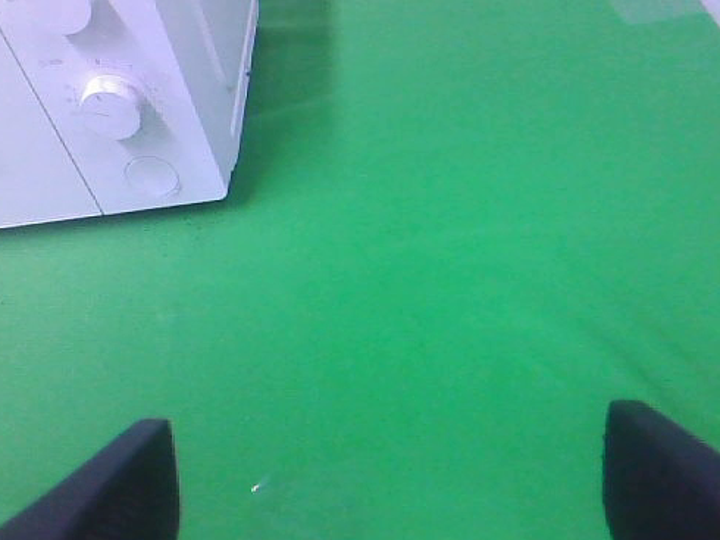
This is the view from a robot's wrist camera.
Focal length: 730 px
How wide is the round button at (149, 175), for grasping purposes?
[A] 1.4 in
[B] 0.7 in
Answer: A
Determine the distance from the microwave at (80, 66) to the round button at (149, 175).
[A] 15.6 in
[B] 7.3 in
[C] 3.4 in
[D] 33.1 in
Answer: C
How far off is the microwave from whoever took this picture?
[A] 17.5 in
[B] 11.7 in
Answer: A
